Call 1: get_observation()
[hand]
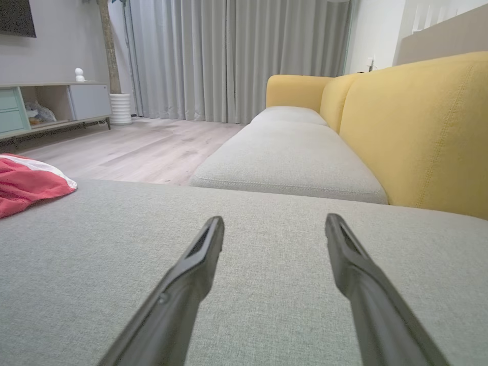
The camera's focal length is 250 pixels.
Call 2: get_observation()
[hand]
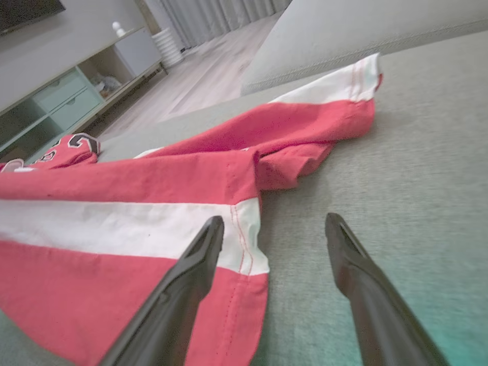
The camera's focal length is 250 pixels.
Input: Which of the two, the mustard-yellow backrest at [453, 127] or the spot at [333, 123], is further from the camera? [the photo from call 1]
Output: spot at [333, 123]
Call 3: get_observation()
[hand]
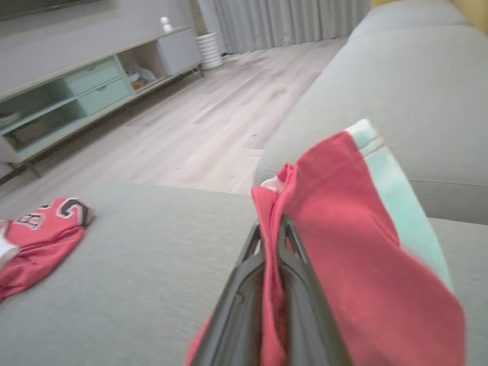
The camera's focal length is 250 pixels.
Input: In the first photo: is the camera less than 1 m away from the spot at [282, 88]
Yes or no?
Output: No.
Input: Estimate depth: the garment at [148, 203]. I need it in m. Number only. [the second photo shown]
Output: 0.172
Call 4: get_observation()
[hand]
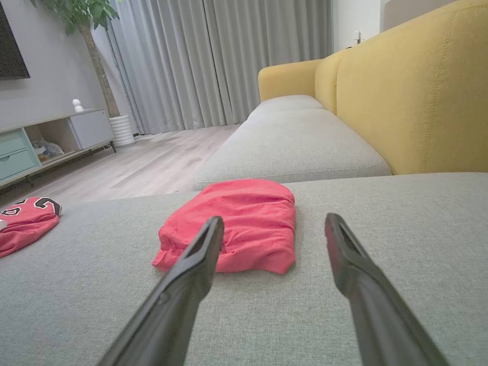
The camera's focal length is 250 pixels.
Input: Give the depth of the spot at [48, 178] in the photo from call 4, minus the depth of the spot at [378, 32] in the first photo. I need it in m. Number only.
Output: 0.526
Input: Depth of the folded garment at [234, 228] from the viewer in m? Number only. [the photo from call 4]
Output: 0.270
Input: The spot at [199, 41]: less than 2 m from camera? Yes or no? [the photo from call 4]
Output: No.
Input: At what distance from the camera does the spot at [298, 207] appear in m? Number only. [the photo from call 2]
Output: 0.155
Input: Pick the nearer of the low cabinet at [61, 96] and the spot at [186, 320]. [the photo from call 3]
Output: spot at [186, 320]
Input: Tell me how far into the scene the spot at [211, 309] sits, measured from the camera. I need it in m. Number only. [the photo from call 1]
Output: 0.226
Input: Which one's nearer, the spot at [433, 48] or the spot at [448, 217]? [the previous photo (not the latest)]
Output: spot at [448, 217]
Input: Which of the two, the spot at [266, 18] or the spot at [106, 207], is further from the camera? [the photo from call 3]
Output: spot at [266, 18]
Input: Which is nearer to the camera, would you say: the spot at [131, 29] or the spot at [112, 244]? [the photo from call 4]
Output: spot at [112, 244]
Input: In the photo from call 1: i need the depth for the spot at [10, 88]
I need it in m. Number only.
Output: 1.979
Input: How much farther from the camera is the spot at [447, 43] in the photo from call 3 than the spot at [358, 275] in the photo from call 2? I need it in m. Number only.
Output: 0.686
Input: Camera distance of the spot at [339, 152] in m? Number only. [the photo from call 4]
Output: 0.691
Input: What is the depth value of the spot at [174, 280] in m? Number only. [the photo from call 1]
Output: 0.075
